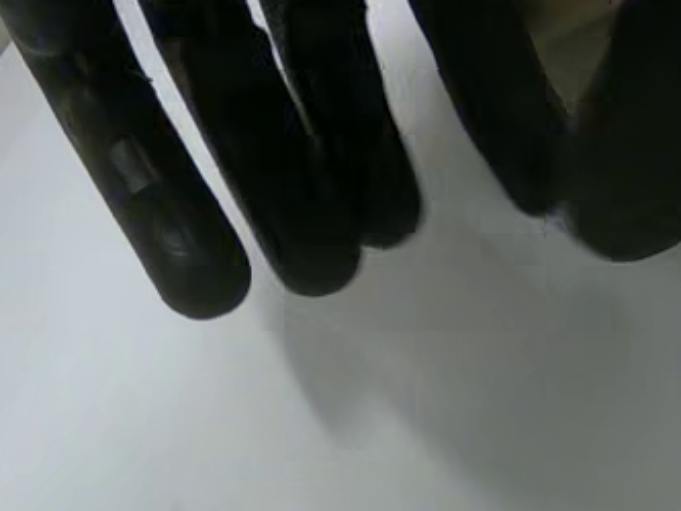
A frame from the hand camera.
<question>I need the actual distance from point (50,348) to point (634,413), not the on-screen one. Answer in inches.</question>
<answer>8.2 in</answer>
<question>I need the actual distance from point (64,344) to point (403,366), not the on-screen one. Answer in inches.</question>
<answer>6.0 in</answer>
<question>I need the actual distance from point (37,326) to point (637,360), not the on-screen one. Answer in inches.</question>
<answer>9.0 in</answer>
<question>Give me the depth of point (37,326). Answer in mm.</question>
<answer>288 mm</answer>
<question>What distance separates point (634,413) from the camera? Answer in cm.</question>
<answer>11.0 cm</answer>
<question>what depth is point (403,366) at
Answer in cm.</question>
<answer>14.8 cm</answer>
